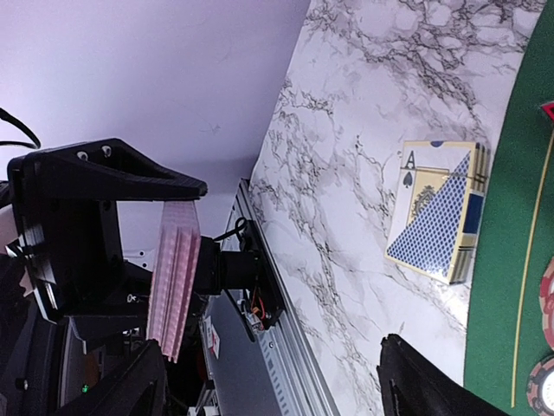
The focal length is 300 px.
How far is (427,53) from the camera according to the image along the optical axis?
0.674 ft

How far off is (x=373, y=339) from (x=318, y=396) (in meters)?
0.122

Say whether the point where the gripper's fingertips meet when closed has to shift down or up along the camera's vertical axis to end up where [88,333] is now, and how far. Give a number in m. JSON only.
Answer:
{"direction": "down", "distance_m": 0.020}

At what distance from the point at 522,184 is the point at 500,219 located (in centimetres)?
2.6

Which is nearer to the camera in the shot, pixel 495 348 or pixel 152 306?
pixel 152 306

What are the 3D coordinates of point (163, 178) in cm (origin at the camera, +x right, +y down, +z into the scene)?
(-5.3, -1.3, 14.2)

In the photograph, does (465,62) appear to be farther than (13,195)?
Yes

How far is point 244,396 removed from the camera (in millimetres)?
499

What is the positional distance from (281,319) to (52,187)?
14.06 inches

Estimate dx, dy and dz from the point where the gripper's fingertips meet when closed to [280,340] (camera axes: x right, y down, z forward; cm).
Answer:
(1.4, 13.9, 30.3)

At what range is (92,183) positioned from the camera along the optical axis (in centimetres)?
11.6

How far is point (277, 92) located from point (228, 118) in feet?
0.347

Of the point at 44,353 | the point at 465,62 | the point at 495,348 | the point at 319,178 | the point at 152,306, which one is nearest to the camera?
the point at 152,306

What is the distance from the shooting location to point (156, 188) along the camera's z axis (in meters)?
0.123

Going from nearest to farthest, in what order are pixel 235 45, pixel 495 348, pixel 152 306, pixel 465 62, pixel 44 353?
pixel 152 306, pixel 495 348, pixel 465 62, pixel 235 45, pixel 44 353

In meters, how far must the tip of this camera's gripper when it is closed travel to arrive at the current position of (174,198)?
0.077

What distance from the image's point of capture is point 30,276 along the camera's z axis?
0.128 meters

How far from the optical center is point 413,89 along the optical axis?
8.73 inches

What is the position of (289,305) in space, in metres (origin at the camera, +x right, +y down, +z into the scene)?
(0.026, 0.133, 0.384)

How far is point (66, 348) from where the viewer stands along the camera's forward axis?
3.657 metres

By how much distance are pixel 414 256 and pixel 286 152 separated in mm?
289

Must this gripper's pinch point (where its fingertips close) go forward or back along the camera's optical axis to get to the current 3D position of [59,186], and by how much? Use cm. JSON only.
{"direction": "forward", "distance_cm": 1.8}

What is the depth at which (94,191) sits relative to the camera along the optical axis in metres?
0.117

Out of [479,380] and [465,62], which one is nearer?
[479,380]

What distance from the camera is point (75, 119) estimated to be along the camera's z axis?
1.535 ft

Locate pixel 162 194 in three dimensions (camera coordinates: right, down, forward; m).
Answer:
(-0.047, -0.005, 0.124)

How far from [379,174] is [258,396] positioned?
416 mm
